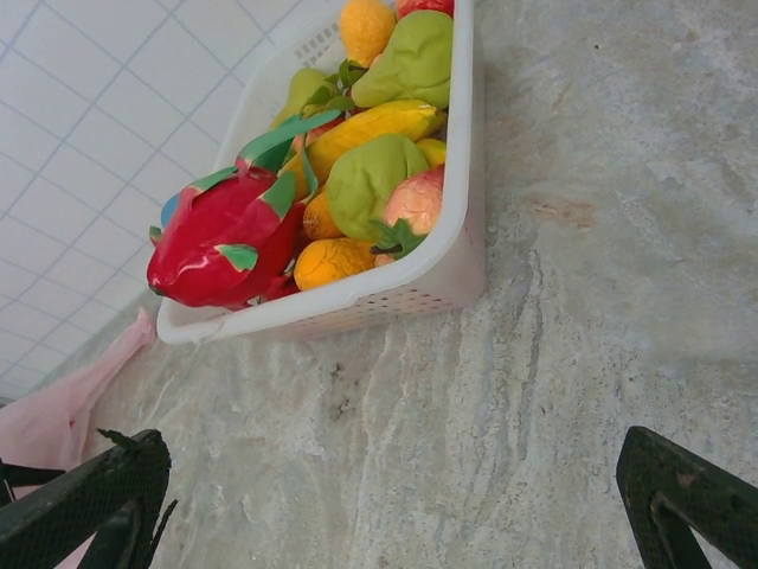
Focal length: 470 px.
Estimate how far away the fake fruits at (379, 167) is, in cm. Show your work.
Real size ~ 7.4 cm
Opposite edges: (338, 225), (403, 135)
Size in the image = sqrt((403 - 338)**2 + (225 - 135)**2) = 111 px
Distance from the camera = focal length * real size / size in the image = 470 * 7.4 / 111 = 31.3 cm
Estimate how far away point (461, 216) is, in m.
0.216
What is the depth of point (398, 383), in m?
0.324
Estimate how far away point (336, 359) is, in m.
0.371
